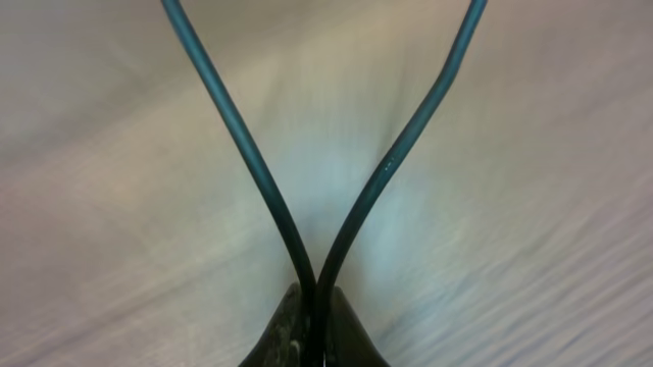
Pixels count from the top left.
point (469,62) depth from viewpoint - 263mm.
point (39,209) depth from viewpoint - 259mm.
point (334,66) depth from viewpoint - 267mm.
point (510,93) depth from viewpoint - 257mm.
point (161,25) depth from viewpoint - 245mm.
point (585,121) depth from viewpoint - 251mm.
